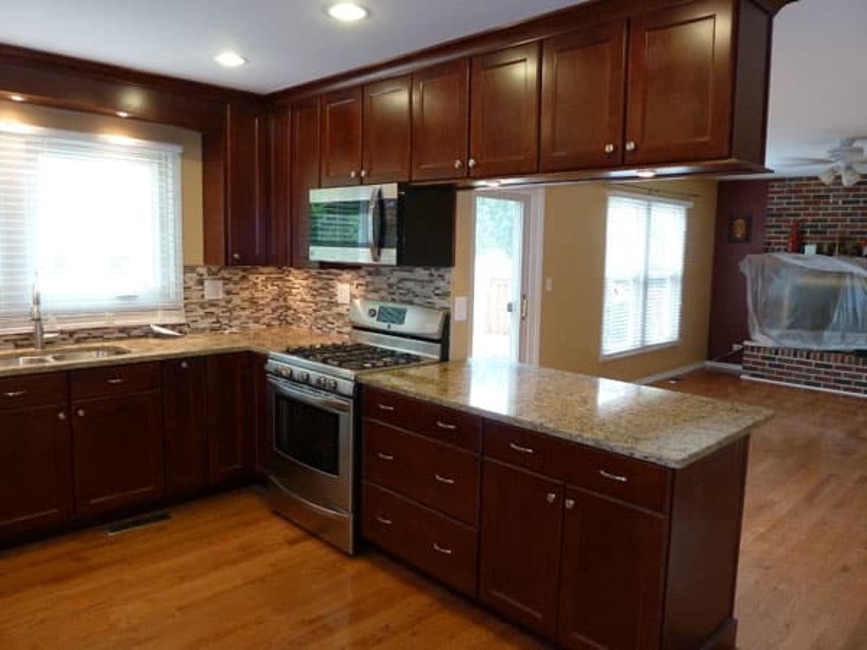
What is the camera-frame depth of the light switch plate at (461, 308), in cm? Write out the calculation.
Edge pixels: (460, 296), (460, 321)
Physical size parallel to the image plane ≈ 13.0 cm
Size in the image = 321 - 296 = 25 px
Focal length ≈ 660 px
Depth = focal length × physical size / size in the image = 660 × 13.0 / 25 = 343.2 cm
